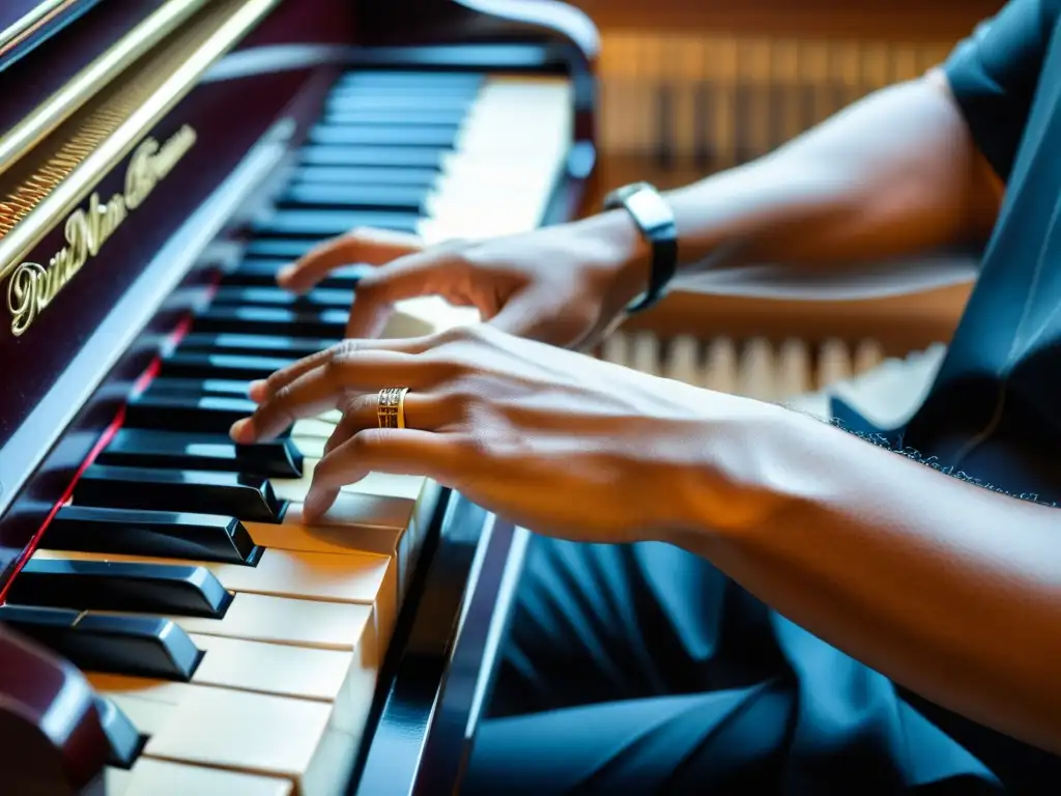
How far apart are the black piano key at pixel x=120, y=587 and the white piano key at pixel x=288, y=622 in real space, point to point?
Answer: Approximately 6.5 cm.
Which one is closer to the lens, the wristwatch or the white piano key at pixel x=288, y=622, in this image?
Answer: The white piano key.
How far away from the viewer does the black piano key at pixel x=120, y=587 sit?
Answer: Approximately 59.4 cm.
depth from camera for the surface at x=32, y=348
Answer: Approximately 64.5 cm.
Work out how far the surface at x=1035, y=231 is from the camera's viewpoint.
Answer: Approximately 71.2 cm.
